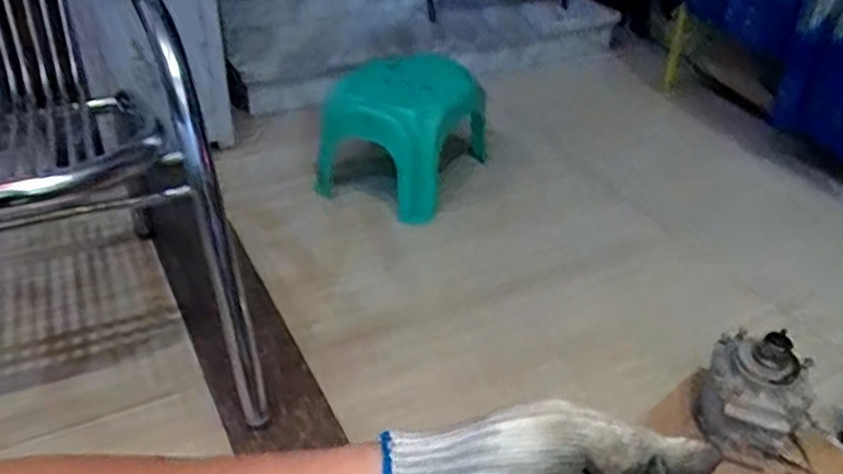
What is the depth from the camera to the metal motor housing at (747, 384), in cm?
99.8
